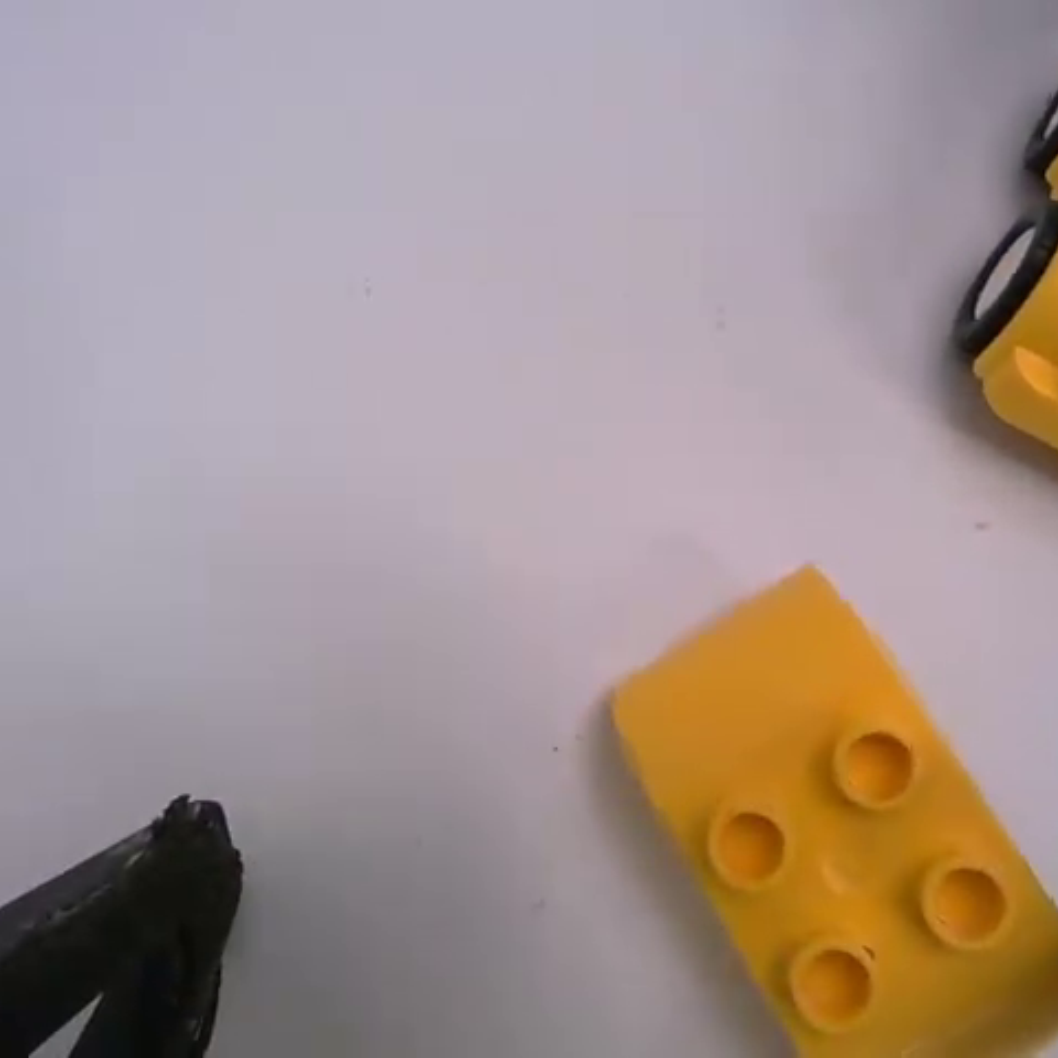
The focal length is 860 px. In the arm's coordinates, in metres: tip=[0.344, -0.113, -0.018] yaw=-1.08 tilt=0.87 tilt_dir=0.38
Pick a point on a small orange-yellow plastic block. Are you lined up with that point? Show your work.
Small orange-yellow plastic block: at (805, 759)
Spot straight below the gripper: (632, 859)
Offset right in the image: about 0.018 m
Offset up in the image: about 0.010 m
Image right, in the arm's axes = (cos(yaw), sin(yaw)) = (cos(-1.08), sin(-1.08)) = (0.471, -0.882)
Image up, in the arm's axes = (-sin(yaw), cos(yaw)) = (0.882, 0.471)
Move = offset right * image right + offset up * image up = 0.018 * (0.471, -0.882) + 0.010 * (0.882, 0.471) = (0.017, -0.011) m
Goal = tip + move = (0.344, -0.113) + (0.017, -0.011) = (0.361, -0.124) m
Length of the move = sqrt(0.017^2 + (-0.011)^2) = 0.02025 m
Lined up (within 0.02 m)? 0.02025 >= 0.02, so no
